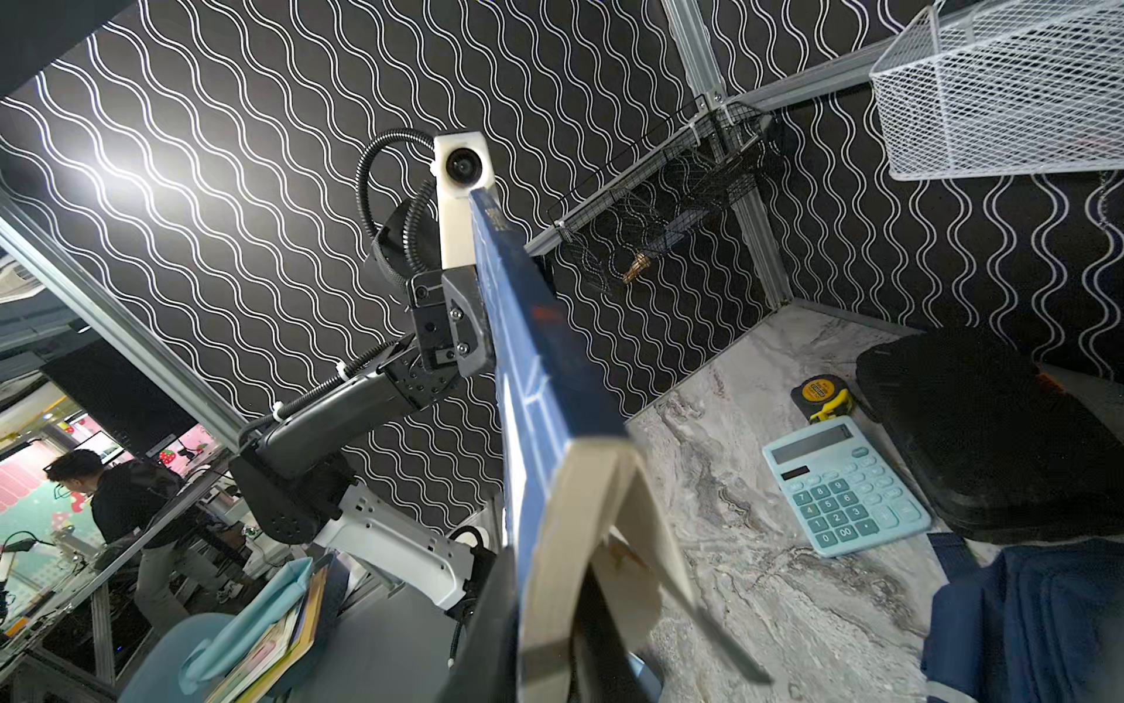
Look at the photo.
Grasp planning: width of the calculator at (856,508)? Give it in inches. 4.8 in
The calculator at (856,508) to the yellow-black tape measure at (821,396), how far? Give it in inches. 6.8 in
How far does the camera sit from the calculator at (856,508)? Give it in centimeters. 46.7 cm
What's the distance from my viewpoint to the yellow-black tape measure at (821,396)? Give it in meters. 0.592 m
